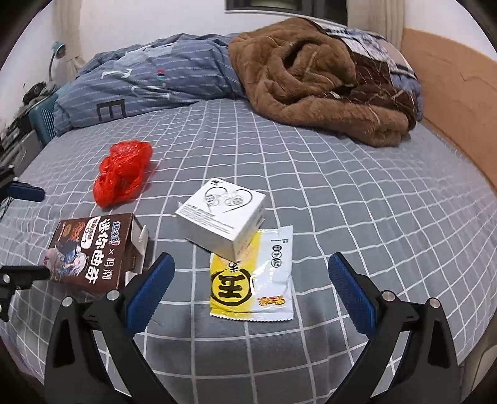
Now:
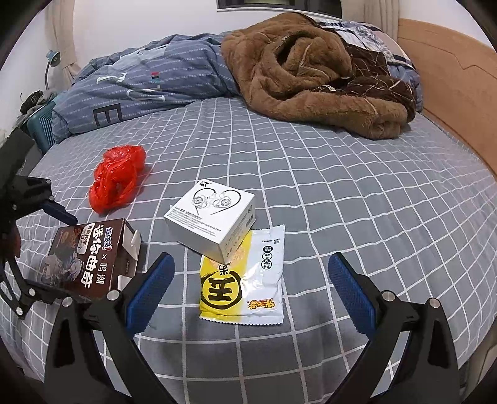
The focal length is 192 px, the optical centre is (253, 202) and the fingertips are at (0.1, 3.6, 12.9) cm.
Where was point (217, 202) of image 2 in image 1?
[229, 200]
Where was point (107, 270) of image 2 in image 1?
[115, 266]
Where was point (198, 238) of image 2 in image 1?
[211, 235]
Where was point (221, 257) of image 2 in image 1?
[232, 254]
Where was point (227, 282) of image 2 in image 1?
[237, 279]
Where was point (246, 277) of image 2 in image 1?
[256, 275]
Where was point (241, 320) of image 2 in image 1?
[252, 316]
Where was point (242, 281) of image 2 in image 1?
[252, 278]
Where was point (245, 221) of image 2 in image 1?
[255, 220]
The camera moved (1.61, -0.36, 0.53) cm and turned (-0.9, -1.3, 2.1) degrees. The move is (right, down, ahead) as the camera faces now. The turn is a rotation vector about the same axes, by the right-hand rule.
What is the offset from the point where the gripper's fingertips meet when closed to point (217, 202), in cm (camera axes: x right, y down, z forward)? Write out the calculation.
Same point in image 1: (229, 200)
Lens distortion: small
With the camera's turn undone = (229, 200) rotated by (0.9, 1.3, -2.1) degrees = (233, 198)
Parallax in x = 233 - 217 = 16 px
Pixels from centre = 233 - 253 = -20 px
Depth = (focal length × move right - pixels from centre × move ahead) / parallax = (192 × 1.61 - (-20) × 0.53) / 16 = (309.12 - (-10.6)) / 16 = 319.72 / 16 = 20.0 cm
Right of the camera = (x - centre x) × depth / focal length = (217 - 253) × 20.0 / 192 = -3.8 cm
Down from the camera = (y - centre y) × depth / focal length = (202 - 202) × 20.0 / 192 = 0.0 cm
From the fingertips = (right, down, depth) - fingertips = (-3.8, 0.0, 20.0) - (0.1, 3.6, 12.9) = (-3.9, -3.6, 7.1) cm
If I closed now, would that point be between the fingertips? no
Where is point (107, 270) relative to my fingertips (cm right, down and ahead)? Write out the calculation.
Same point in image 1: (115, 266)
Lens distortion: too large to triangulate
Depth ≈ 13.5 cm
Right of the camera ≈ -13.9 cm
Down from the camera ≈ 6.5 cm
From the fingertips = (right, down, depth) - fingertips = (-13.9, 6.5, 13.5) - (0.1, 3.6, 12.9) = (-14.0, 2.9, 0.6) cm
If I closed now, would that point be between the fingertips? no
